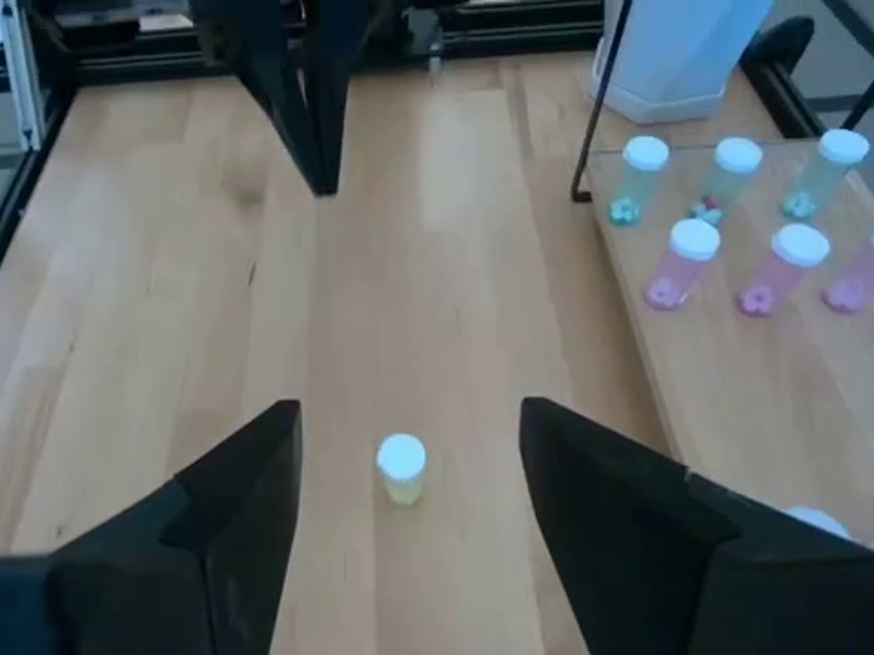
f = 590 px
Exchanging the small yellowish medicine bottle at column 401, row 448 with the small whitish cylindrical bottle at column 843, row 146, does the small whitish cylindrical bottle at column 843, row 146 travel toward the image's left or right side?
left
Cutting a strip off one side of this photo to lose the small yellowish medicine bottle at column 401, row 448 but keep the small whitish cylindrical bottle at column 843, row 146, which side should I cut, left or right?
left
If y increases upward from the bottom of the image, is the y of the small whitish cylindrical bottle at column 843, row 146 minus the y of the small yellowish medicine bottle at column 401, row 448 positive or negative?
positive
